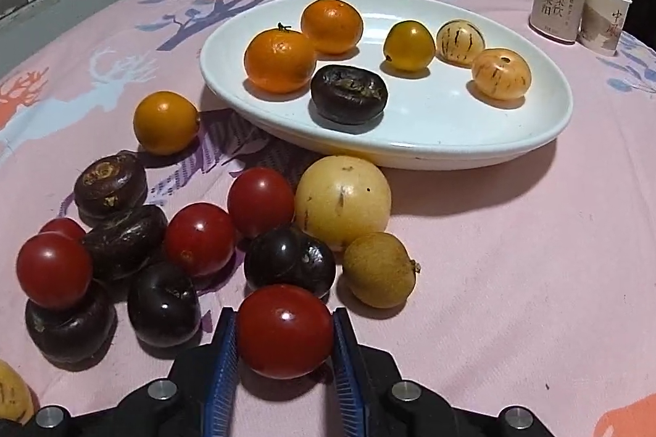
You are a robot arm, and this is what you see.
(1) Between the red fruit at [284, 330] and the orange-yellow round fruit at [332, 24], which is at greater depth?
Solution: orange-yellow round fruit
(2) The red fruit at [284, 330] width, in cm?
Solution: 2.9
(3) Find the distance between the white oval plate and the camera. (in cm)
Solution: 20.9
